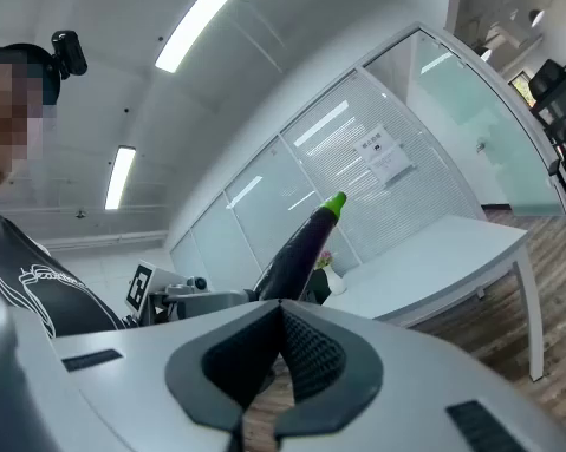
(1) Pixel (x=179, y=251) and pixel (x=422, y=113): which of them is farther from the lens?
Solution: pixel (x=179, y=251)
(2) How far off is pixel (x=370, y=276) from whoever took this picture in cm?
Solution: 112
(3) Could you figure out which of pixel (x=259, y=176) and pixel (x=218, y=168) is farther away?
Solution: pixel (x=218, y=168)
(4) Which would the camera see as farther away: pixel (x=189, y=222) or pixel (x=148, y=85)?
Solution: pixel (x=189, y=222)
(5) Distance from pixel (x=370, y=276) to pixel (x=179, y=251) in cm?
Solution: 343
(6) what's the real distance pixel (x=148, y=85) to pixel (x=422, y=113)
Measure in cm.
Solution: 392
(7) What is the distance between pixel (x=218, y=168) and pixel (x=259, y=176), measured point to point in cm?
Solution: 80
